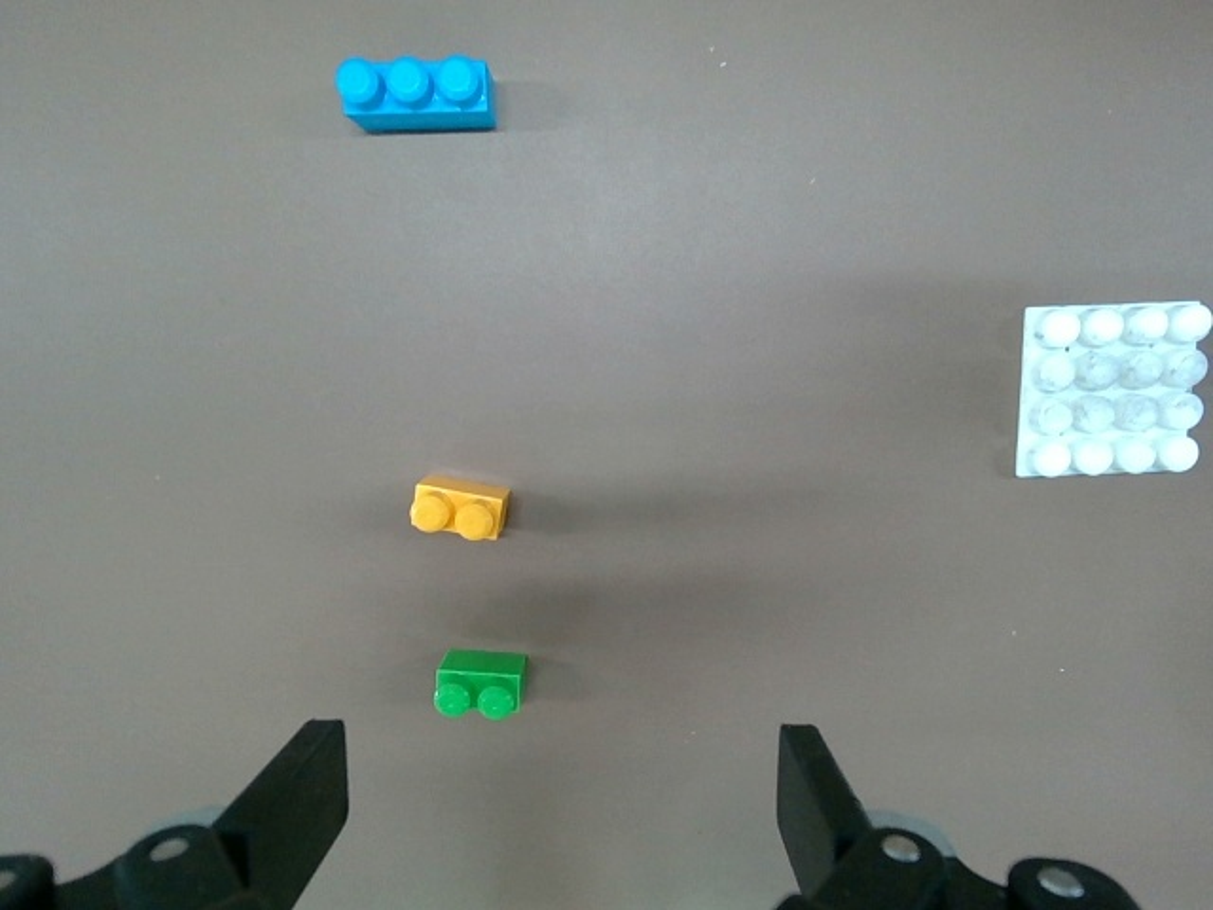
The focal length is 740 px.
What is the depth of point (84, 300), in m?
0.534
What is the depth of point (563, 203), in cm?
52.4
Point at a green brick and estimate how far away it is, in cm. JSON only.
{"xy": [482, 683], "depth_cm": 54.6}
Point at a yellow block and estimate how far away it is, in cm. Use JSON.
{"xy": [461, 509], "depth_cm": 51.4}
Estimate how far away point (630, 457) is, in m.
0.557
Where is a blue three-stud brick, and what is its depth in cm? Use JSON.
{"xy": [416, 93], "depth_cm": 46.6}
